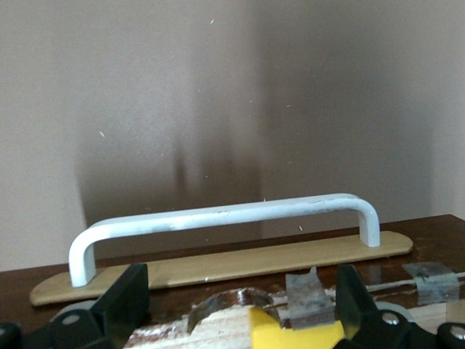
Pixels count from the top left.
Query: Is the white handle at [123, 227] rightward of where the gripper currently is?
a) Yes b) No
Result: b
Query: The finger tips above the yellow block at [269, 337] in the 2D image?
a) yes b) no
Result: a
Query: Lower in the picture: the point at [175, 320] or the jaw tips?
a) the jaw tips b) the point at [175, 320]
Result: b
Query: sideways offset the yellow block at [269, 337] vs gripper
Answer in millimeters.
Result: 14 millimeters right.
